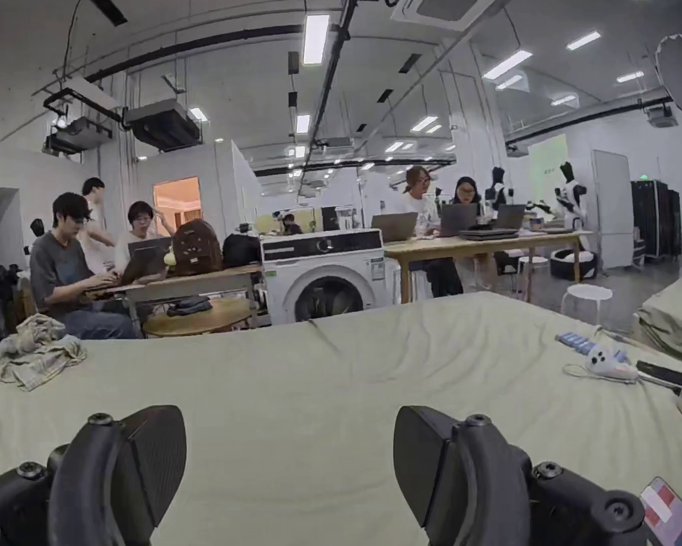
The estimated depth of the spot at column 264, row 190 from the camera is seven hundred seventy-four centimetres.
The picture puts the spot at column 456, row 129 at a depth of five hundred ninety-three centimetres.
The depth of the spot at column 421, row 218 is two hundred fifteen centimetres.
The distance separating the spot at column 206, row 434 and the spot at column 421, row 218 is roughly two hundred seven centimetres.
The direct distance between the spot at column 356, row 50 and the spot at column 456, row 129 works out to two hundred ninety-six centimetres.
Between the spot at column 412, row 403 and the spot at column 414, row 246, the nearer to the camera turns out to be the spot at column 412, row 403.
